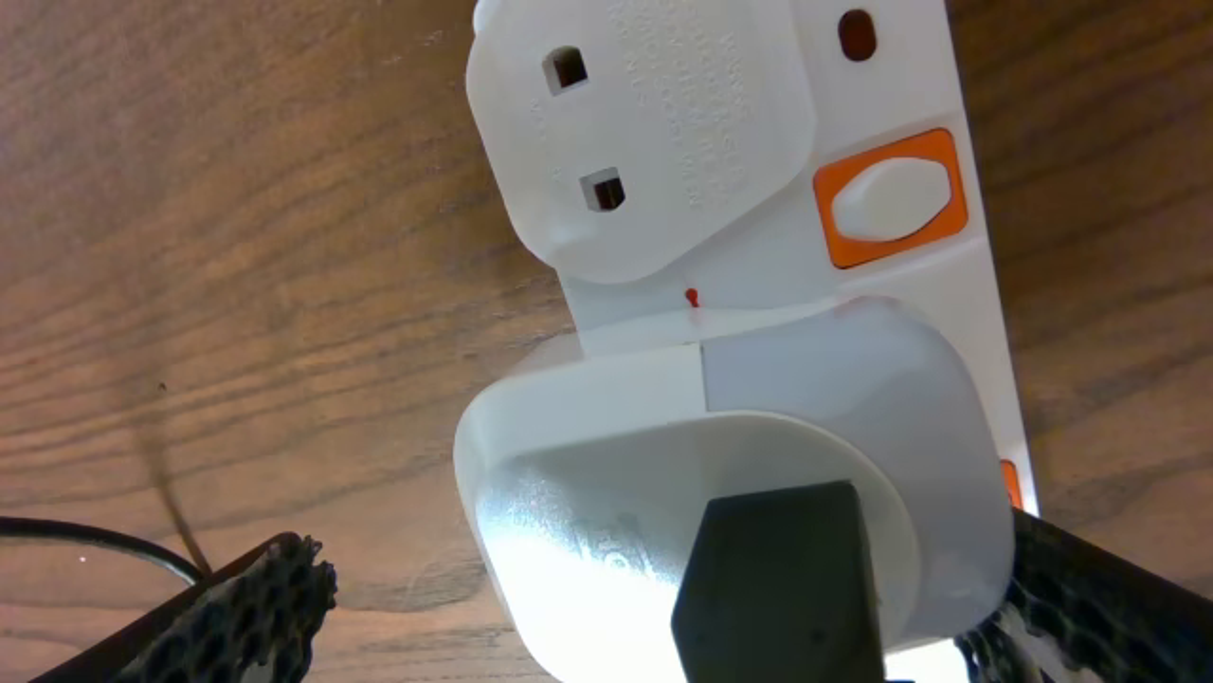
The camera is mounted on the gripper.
Tell me how wide the orange switch located at <933, 148> is. [millimetres]
~21 mm
What distance is there between the orange switch located at <933, 148> and the white adapter located at <726, 135>? [millimetres]
~30 mm
